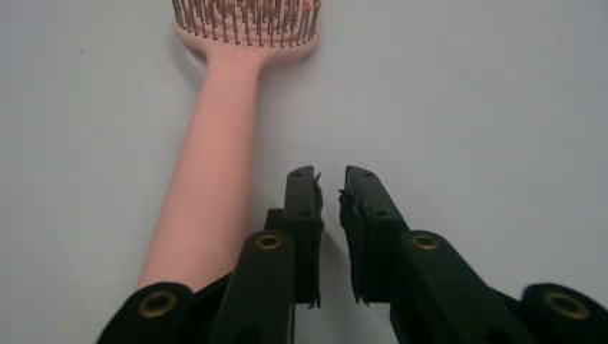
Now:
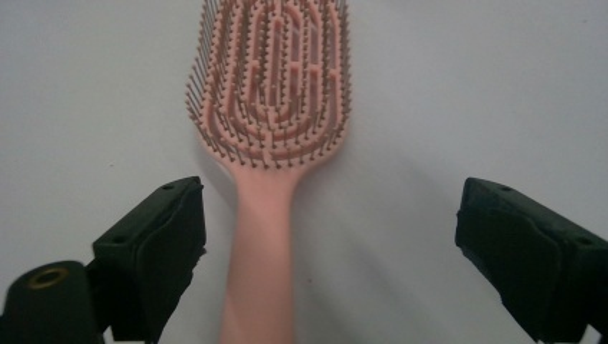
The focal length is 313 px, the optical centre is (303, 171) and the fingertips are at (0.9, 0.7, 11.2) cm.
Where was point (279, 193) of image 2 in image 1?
[248, 61]
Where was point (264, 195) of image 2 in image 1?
[232, 59]
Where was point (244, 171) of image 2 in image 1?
[216, 44]
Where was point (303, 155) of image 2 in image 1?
[273, 42]
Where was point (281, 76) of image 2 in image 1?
out of view
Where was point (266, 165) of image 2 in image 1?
[237, 42]
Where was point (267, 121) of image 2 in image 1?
[242, 17]
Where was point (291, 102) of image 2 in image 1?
[265, 9]
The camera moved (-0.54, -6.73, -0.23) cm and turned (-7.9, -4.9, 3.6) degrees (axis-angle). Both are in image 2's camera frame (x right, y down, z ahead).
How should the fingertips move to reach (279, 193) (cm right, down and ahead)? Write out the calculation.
Same point in image 1: (248, 61)
Lens distortion: small
Corrected for the turn = (248, 61) rotated by (7.9, 4.9, -3.6) degrees = (264, 15)
Parallax in y = 15 - 193 = -178 px
Pixels from centre = 15 - 171 = -156 px
Depth = (focal length * move down - pixels from centre * move ahead) / parallax = (313 * (-6.73) - (-156) * (-0.23)) / (-178) = (-2106.49 - 35.88) / (-178) = -2142.37 / (-178) = 12.0 cm
Right of the camera = (x - centre x) * depth / focal length = (279 - 303) * 12.0 / 313 = -0.9 cm
Down from the camera = (y - centre y) * depth / focal length = (193 - 171) * 12.0 / 313 = 0.8 cm
From the fingertips = (right, down, depth) - fingertips = (-0.9, 0.8, 12.0) - (0.9, 0.7, 11.2) = (-1.8, 0.1, 0.8) cm
Between the fingers? maybe
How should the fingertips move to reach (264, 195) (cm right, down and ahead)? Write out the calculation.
Same point in image 1: (232, 59)
Lens distortion: small
Corrected for the turn = (232, 59) rotated by (7.9, 4.9, -3.6) degrees = (248, 14)
Parallax in y = 14 - 195 = -181 px
Pixels from centre = 14 - 171 = -157 px
Depth = (focal length * move down - pixels from centre * move ahead) / parallax = (313 * (-6.73) - (-157) * (-0.23)) / (-181) = (-2106.49 - 36.11) / (-181) = -2142.6 / (-181) = 11.8 cm
Right of the camera = (x - centre x) * depth / focal length = (264 - 303) * 11.8 / 313 = -1.5 cm
Down from the camera = (y - centre y) * depth / focal length = (195 - 171) * 11.8 / 313 = 0.9 cm
From the fingertips = (right, down, depth) - fingertips = (-1.5, 0.9, 11.8) - (0.9, 0.7, 11.2) = (-2.4, 0.2, 0.6) cm
Between the fingers? maybe
